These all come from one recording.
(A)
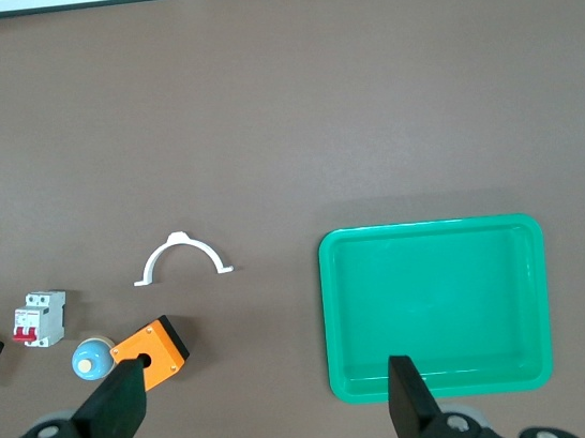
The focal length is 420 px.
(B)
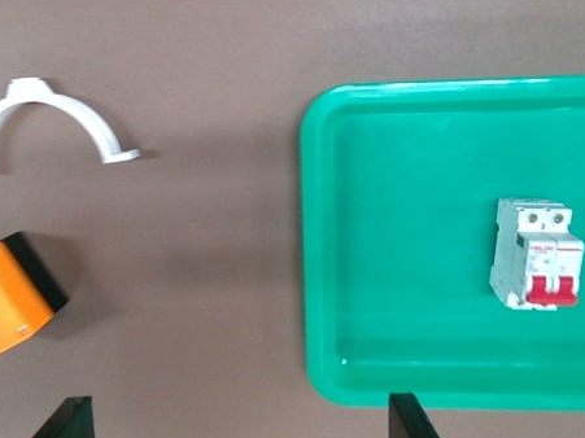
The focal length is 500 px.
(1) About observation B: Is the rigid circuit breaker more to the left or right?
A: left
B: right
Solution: B
